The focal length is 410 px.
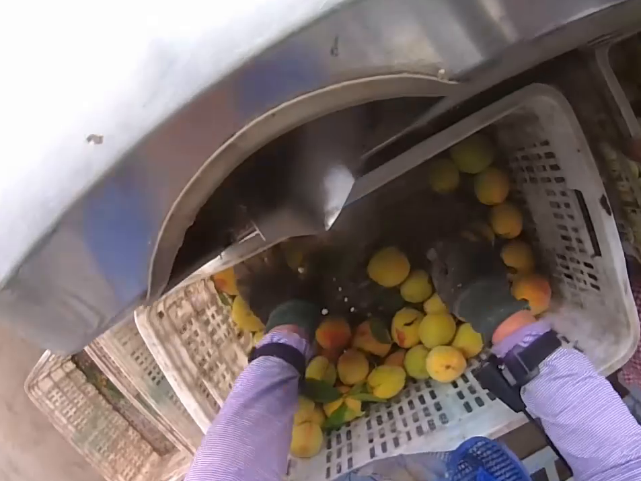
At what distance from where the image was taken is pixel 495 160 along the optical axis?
586 millimetres

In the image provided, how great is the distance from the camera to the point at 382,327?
64.1 centimetres

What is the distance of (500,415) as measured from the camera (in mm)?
434

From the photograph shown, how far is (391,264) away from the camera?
62.5 centimetres

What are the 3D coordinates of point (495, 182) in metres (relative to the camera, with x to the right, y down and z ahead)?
(0.271, -0.095, 0.600)

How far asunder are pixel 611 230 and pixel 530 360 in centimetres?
18.7

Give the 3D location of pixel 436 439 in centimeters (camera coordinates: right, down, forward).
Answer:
(14.3, 24.3, 45.1)

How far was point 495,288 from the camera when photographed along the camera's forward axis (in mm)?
402

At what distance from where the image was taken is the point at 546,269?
0.590 m

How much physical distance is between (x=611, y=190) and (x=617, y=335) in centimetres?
21.9

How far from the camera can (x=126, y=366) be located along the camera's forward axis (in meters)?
0.957

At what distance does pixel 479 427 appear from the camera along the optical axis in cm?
43.4

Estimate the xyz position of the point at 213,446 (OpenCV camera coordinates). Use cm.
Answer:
(-9.1, 17.0, 30.6)

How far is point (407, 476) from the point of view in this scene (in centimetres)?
34.9
